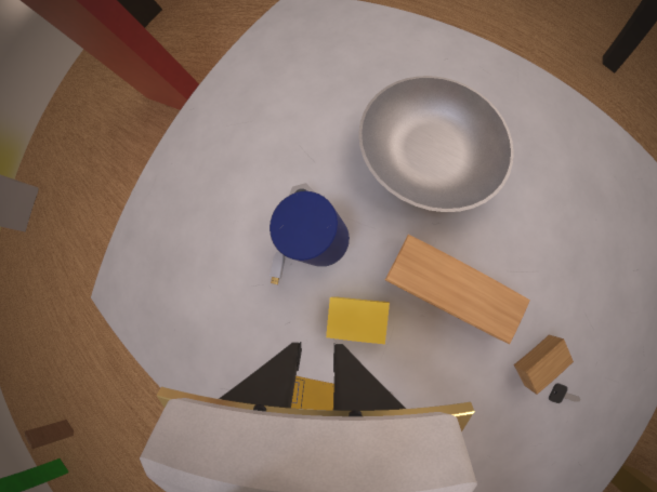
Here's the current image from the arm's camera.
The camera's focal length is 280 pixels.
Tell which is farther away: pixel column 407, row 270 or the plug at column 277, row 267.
Looks like the plug at column 277, row 267.
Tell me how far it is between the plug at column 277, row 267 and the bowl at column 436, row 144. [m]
Approximately 0.208 meters.
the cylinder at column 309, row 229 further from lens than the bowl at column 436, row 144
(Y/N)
N.
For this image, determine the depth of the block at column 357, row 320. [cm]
It's about 23.8 centimeters away.
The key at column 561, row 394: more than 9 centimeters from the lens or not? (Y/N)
Y.
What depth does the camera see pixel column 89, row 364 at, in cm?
110.0 centimeters, roughly.
